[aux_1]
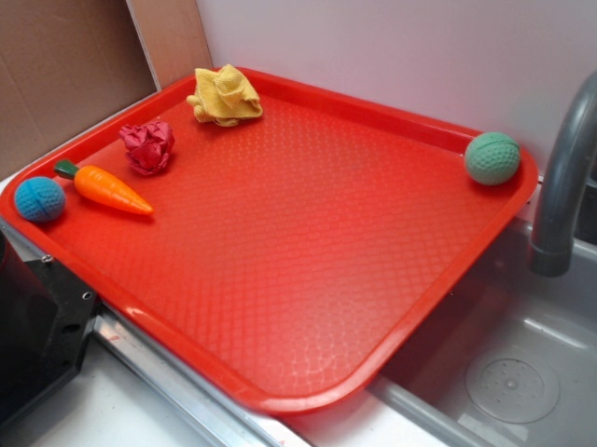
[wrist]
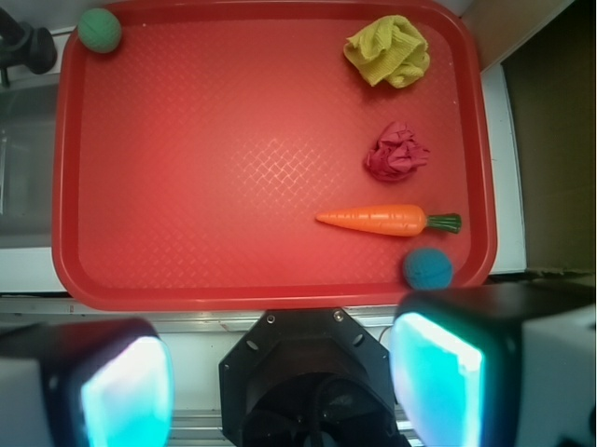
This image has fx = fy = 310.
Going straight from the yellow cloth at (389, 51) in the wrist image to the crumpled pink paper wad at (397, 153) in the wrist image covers 8.9 cm.
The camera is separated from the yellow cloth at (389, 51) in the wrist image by 25.5 cm.
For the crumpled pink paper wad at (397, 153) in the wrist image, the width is 5.0 cm.
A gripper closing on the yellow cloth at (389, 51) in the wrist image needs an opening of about 6.1 cm.
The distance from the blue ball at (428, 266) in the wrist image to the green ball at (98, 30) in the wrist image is 36.8 cm.
